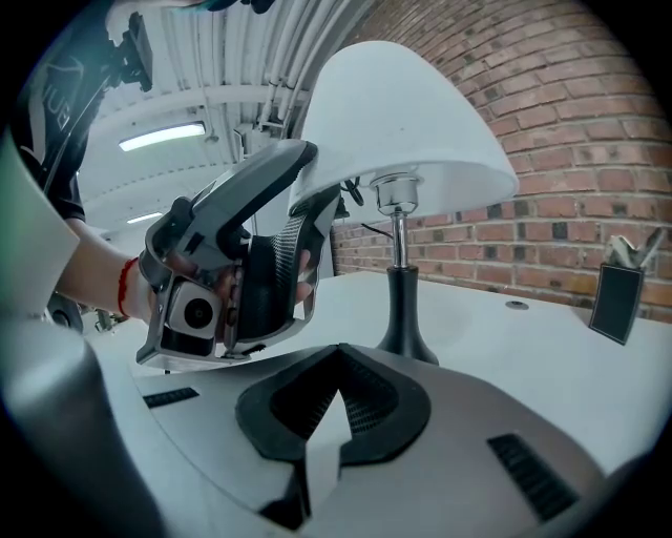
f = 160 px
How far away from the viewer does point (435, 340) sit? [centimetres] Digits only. 22.9
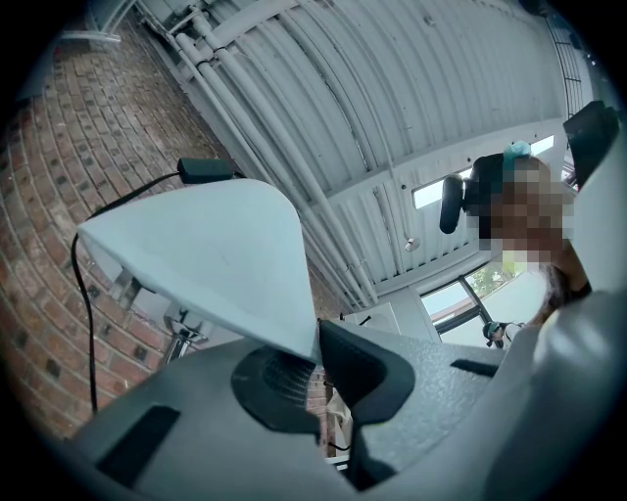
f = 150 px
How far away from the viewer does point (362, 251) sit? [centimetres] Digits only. 204.6
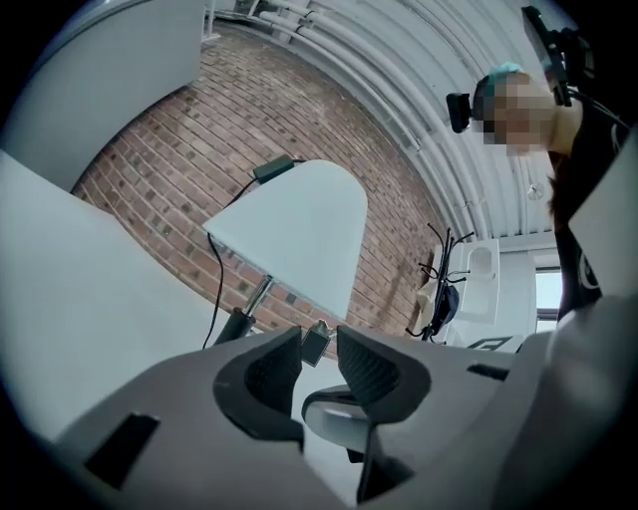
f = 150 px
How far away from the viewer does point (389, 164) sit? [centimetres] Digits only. 104.9
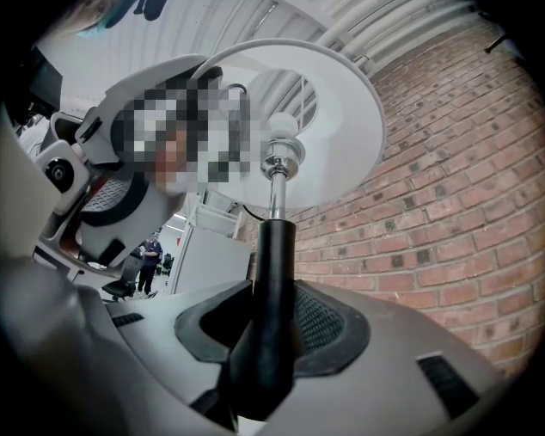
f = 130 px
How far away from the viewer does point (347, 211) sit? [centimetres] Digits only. 50.8
